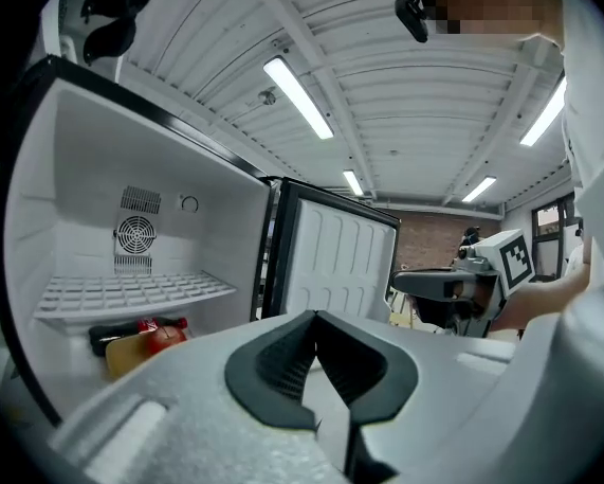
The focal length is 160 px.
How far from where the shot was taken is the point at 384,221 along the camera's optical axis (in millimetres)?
455

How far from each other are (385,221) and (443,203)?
15.449 ft

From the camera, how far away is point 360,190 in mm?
3574

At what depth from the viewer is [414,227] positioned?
13.129 ft

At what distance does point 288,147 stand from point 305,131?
686 mm

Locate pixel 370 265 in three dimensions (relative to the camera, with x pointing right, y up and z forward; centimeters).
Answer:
(20.2, -7.1, 44.4)

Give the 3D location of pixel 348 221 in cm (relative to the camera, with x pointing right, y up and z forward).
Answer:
(12.1, 5.2, 40.1)

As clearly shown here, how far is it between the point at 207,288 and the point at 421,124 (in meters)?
2.768

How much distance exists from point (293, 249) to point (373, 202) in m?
4.740

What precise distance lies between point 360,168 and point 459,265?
3345 millimetres

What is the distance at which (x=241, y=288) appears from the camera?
34.2 cm

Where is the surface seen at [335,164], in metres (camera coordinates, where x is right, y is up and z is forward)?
(0.753, 1.752, 3.324)

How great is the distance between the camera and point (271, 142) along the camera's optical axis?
2.834m

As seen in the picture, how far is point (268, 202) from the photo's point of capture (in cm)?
33.0

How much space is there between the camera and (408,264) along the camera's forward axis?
13.212 feet

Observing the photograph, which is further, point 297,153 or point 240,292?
point 297,153

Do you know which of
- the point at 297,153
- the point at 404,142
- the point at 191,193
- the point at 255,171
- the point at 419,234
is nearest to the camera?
the point at 255,171

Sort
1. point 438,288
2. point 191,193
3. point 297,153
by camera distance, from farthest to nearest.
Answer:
point 297,153 > point 191,193 > point 438,288

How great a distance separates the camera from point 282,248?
0.321 meters

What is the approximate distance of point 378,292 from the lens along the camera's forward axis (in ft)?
1.520

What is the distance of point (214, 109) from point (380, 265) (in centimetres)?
311.3

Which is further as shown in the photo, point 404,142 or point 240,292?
point 404,142

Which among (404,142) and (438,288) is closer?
(438,288)
